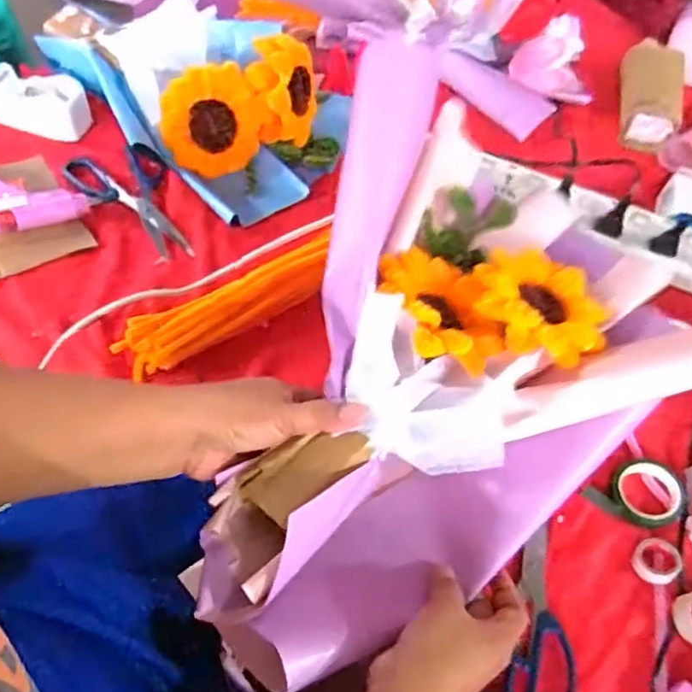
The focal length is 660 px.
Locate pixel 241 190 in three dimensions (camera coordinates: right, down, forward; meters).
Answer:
(-0.108, -0.158, 0.699)

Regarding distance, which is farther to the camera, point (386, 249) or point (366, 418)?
point (386, 249)

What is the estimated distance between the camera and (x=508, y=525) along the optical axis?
1.544 ft

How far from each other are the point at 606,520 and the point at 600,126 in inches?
19.86

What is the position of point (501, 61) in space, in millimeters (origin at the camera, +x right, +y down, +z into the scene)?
(185, -337, 836)

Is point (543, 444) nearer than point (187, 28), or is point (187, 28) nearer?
point (543, 444)

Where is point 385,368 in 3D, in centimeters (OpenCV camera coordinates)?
(2.7, 1.6, 44.8)

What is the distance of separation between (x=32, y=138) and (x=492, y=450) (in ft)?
1.941

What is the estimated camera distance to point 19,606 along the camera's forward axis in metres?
0.379

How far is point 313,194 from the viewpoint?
2.258 feet

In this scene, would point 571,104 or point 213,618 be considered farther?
point 571,104

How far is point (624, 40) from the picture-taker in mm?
926

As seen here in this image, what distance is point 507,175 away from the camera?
707mm

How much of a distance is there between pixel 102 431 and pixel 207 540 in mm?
102

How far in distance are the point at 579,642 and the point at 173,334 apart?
39.7cm

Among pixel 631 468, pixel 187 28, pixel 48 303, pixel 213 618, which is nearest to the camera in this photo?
pixel 213 618

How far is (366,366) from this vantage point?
1.502 feet

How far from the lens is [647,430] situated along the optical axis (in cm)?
57.9

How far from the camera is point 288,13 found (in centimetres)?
84.6

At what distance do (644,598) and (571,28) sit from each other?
2.159 ft

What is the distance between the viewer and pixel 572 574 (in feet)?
1.668

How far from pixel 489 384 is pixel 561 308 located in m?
0.106

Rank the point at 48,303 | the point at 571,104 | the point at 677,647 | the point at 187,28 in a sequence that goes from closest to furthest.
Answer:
the point at 677,647 → the point at 48,303 → the point at 187,28 → the point at 571,104
